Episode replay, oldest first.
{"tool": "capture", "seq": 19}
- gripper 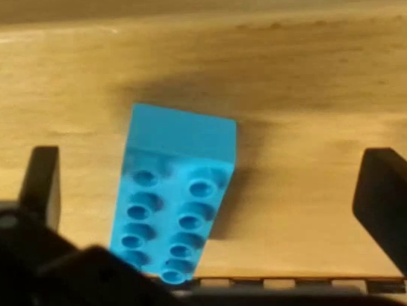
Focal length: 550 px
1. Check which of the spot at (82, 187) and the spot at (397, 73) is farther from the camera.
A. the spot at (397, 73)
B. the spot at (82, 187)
B.
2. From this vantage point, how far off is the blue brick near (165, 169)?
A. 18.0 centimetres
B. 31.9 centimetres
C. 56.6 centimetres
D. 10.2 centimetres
A.
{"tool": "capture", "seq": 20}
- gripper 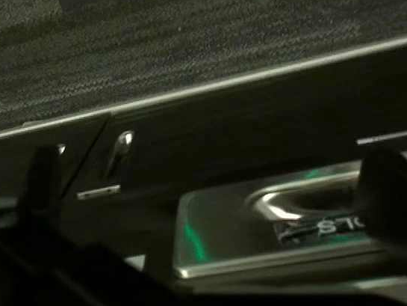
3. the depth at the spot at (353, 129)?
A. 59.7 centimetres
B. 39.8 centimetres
A.
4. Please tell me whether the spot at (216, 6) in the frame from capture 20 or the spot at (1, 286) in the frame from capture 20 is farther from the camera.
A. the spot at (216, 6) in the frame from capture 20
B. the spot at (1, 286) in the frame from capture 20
A.
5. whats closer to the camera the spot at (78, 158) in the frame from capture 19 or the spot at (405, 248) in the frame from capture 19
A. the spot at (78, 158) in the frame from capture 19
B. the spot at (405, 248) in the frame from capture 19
B.
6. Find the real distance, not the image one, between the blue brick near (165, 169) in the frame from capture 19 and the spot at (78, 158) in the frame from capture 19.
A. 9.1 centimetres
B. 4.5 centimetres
B.
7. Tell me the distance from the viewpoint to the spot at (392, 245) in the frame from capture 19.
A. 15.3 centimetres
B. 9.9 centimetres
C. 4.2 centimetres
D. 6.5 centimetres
A.
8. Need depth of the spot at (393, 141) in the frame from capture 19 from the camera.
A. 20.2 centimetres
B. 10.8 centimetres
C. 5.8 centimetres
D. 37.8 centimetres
A.
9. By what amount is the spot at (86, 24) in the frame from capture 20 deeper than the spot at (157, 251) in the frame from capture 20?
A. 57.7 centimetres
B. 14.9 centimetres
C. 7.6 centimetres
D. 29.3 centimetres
A.
